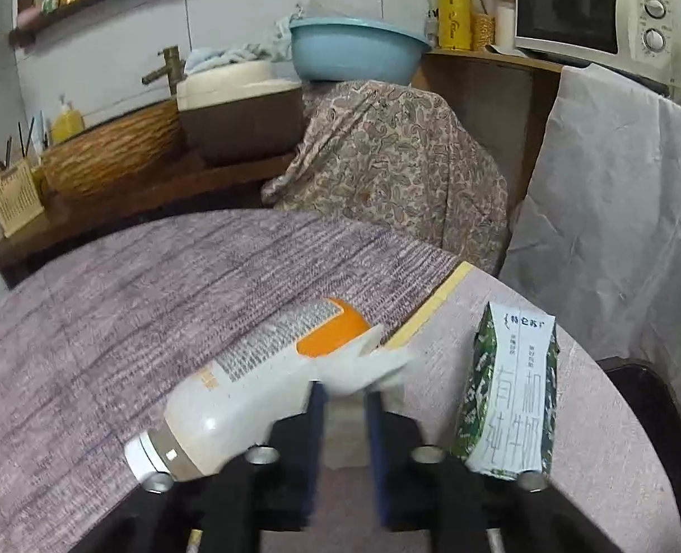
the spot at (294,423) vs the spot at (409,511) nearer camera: the spot at (409,511)
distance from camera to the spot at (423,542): 12.7 cm
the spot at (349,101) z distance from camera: 60.2 cm
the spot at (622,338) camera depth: 44.2 cm
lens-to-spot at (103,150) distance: 50.8 cm
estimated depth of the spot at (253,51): 54.4 cm
